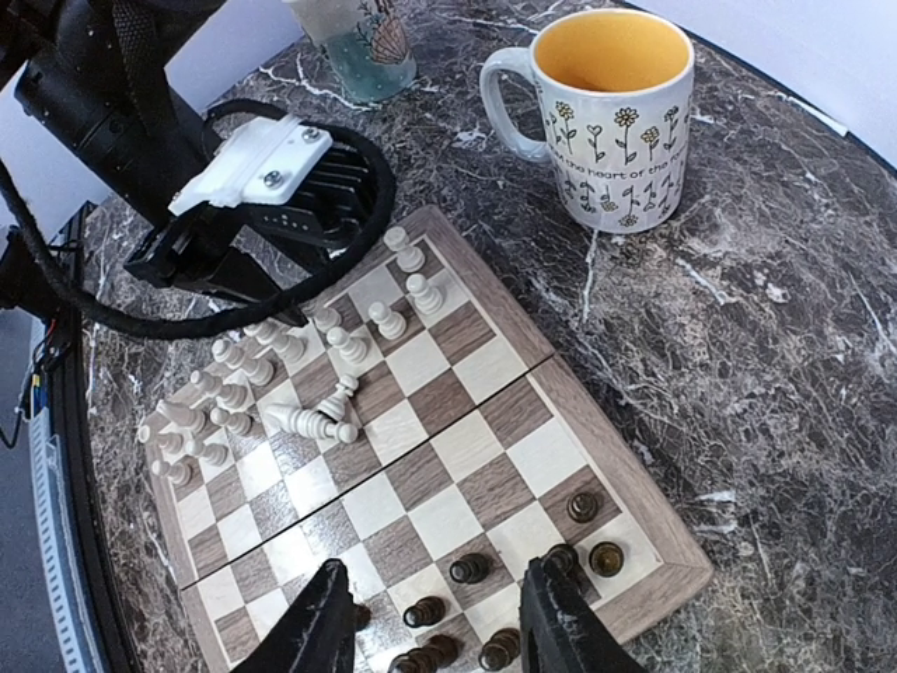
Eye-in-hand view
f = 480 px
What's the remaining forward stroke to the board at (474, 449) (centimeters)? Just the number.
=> 13.4
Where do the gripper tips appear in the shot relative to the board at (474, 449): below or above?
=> below
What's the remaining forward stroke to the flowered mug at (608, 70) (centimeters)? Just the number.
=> 23.5
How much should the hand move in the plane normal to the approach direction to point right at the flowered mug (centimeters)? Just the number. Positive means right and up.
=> [10.5, 12.7]
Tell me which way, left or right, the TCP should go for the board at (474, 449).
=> right
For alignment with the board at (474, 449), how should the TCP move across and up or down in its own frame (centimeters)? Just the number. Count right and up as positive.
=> [1.9, -7.0]
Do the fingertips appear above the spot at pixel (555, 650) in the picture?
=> yes
